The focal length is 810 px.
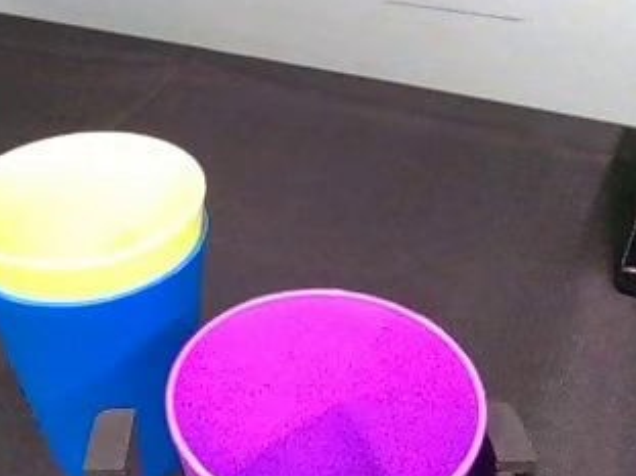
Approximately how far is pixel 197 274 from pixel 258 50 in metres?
0.642

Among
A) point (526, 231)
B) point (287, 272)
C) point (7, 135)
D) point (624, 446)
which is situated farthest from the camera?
point (7, 135)

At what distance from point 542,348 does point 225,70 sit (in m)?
0.276

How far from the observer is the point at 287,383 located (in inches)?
7.77

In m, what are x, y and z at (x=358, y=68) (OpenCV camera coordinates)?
(0.037, -0.161, 0.778)

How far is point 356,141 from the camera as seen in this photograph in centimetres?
42.0

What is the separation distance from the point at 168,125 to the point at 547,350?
23.4 centimetres

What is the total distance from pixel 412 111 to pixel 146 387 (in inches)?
11.00

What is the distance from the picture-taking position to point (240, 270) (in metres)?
0.329

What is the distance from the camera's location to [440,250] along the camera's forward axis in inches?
13.52

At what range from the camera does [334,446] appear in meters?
0.209

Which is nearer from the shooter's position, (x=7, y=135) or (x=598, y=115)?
(x=7, y=135)

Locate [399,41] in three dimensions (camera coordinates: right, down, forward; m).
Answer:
(0.073, -0.178, 0.747)

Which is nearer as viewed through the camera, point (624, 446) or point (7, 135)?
point (624, 446)

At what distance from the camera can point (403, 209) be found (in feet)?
1.208

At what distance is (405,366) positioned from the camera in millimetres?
186

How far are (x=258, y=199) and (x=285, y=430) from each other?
0.599ft

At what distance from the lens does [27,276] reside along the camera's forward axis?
17.9 cm

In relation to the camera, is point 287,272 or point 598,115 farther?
point 598,115

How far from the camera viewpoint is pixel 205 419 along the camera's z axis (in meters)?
0.180

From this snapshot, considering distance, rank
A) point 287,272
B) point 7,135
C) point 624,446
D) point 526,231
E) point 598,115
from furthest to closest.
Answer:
point 598,115
point 7,135
point 526,231
point 287,272
point 624,446

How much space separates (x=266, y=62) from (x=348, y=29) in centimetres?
28.4

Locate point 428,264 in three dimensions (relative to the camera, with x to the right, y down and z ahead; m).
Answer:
(0.045, 0.011, 0.335)
